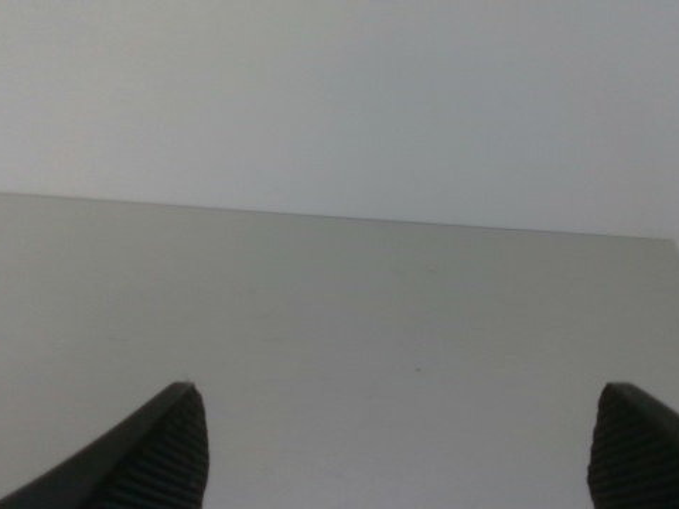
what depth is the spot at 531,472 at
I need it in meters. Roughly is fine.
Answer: 0.39 meters
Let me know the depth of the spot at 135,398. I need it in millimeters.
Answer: 456 millimeters
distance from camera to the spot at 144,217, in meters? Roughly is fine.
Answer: 0.68 meters
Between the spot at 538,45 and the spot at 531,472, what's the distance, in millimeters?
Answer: 348 millimeters
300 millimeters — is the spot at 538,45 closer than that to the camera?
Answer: no
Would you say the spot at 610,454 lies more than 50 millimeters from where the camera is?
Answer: yes
